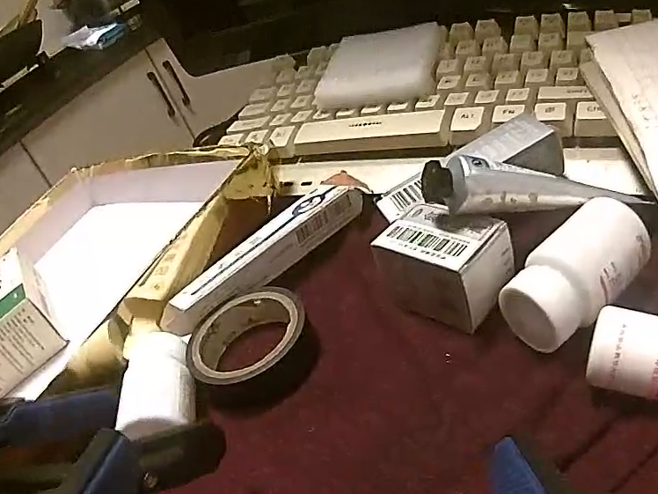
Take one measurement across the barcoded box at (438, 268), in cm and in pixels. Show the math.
Actual span ≈ 4.4 cm
Opposite edges: (420, 316), (458, 217)
Apparent span = √((458 - 420)² + (316 - 217)²) = 106 px
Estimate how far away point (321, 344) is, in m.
0.237
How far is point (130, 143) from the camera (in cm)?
117.1
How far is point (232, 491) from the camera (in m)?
0.195
